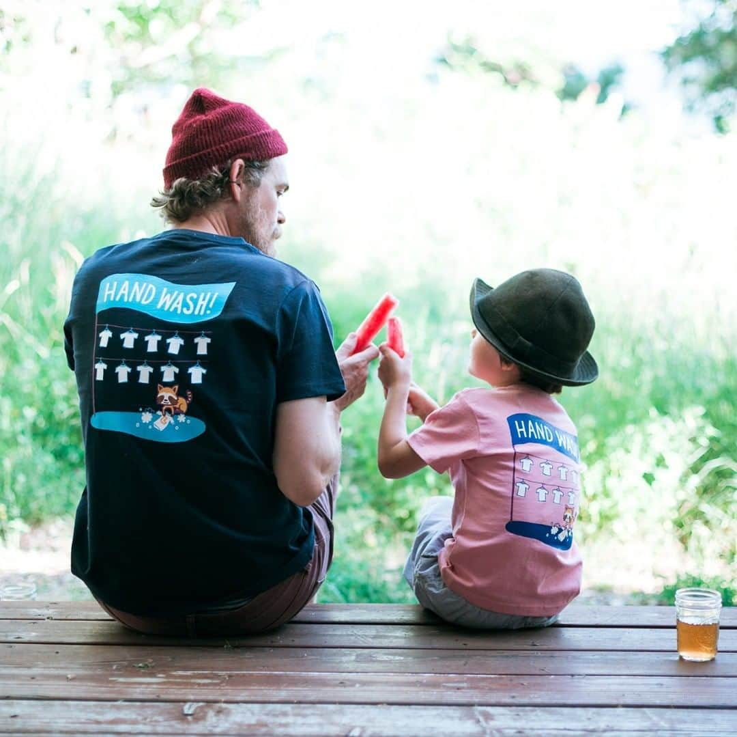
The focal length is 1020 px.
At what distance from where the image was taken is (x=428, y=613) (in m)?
2.51

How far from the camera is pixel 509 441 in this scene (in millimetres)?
2326

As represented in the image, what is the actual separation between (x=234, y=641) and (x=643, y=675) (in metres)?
0.88

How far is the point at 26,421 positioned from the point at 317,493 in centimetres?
293

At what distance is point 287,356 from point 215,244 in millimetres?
315

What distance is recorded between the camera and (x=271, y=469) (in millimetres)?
2123

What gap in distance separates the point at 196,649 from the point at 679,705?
100 centimetres

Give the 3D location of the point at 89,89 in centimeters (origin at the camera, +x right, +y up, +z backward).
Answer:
(-171, 171, -622)

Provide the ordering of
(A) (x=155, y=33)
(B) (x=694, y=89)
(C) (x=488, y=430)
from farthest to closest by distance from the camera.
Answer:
(B) (x=694, y=89), (A) (x=155, y=33), (C) (x=488, y=430)

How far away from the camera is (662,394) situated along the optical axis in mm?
4602

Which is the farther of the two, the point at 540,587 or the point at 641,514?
the point at 641,514

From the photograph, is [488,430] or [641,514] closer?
[488,430]

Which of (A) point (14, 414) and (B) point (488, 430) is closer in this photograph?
(B) point (488, 430)

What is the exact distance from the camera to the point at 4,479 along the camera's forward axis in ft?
14.4

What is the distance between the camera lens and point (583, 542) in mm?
4141

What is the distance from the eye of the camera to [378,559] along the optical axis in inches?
159

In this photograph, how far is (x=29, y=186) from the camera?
513 cm

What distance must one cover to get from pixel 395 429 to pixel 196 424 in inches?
24.2

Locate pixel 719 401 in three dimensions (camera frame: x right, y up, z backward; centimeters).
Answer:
(155, -15, -448)

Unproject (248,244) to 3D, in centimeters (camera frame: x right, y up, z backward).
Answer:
(-26, 27, -222)

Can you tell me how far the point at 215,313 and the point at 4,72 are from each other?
379cm

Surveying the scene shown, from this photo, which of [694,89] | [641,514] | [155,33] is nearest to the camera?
[641,514]

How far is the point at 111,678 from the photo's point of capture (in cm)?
201
